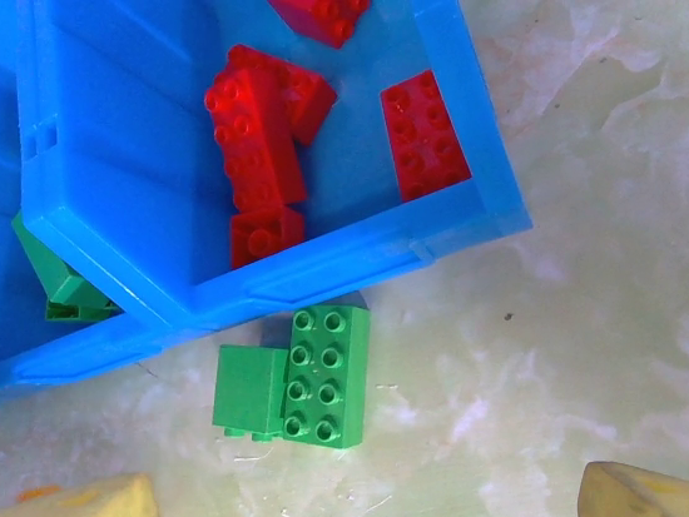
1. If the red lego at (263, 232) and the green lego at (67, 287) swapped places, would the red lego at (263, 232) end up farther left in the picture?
yes
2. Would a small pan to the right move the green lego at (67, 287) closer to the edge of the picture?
yes
